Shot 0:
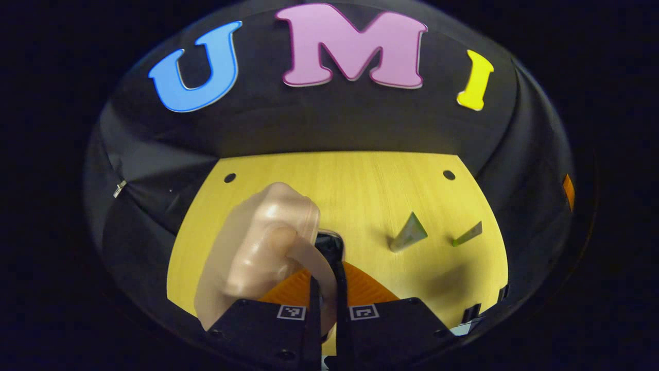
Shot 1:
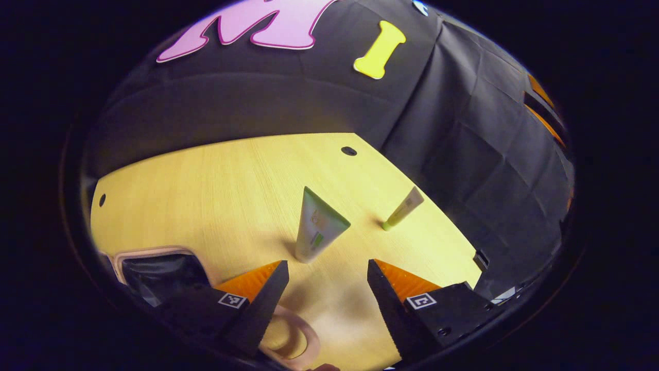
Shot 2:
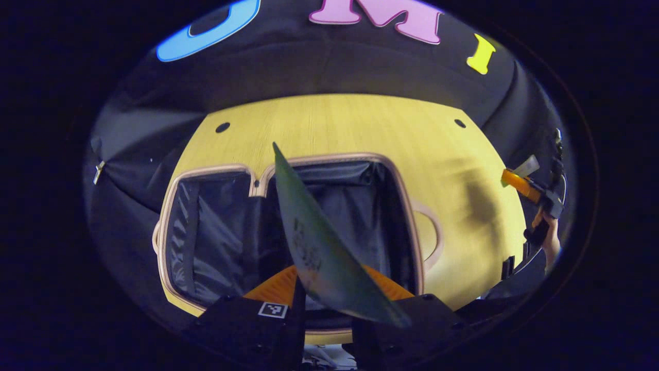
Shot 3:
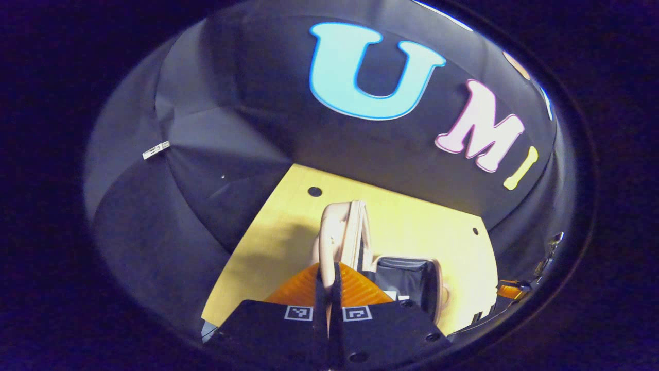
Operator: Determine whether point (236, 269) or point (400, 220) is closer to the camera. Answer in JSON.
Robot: {"value": "point (236, 269)"}
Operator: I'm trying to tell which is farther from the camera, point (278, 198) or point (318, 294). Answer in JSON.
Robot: {"value": "point (278, 198)"}
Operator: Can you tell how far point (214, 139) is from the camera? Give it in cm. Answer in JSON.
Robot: {"value_cm": 49.3}
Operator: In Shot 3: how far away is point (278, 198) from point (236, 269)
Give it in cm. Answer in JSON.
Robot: {"value_cm": 29.7}
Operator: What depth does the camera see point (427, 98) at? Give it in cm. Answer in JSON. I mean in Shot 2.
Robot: {"value_cm": 46.2}
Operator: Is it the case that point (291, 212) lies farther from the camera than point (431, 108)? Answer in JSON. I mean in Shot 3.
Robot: {"value": true}
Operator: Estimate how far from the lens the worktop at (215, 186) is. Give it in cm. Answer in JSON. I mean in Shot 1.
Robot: {"value_cm": 29.2}
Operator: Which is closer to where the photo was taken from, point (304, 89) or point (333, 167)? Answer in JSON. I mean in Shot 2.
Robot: {"value": "point (333, 167)"}
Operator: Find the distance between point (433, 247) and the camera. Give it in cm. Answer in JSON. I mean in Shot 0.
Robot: {"value_cm": 35.7}
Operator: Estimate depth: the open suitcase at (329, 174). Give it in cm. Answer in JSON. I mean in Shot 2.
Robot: {"value_cm": 29.6}
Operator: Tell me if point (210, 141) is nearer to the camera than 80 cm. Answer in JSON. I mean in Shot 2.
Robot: {"value": true}
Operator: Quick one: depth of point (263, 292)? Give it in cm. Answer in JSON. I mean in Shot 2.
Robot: {"value_cm": 7.6}
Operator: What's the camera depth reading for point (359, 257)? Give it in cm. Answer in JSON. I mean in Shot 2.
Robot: {"value_cm": 24.7}
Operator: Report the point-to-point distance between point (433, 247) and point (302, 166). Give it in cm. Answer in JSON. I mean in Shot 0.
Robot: {"value_cm": 52.1}
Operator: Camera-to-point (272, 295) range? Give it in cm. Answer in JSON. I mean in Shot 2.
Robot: {"value_cm": 7.5}
